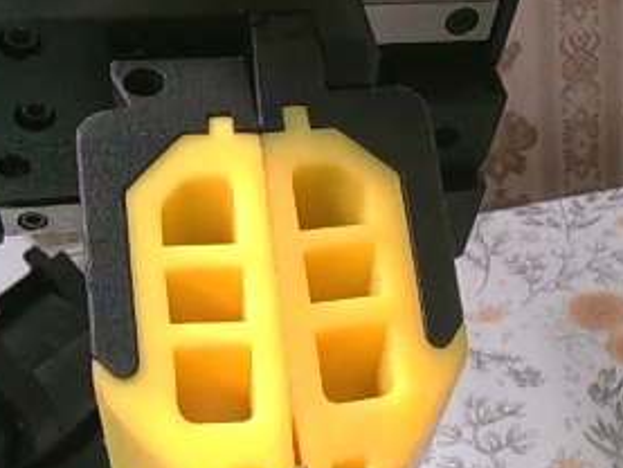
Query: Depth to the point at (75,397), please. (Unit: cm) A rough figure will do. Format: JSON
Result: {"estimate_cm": 39}
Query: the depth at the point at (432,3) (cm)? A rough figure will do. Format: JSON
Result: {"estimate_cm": 15}
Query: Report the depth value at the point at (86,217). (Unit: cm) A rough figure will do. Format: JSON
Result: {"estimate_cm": 12}
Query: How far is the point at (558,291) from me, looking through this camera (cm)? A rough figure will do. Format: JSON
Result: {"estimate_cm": 58}
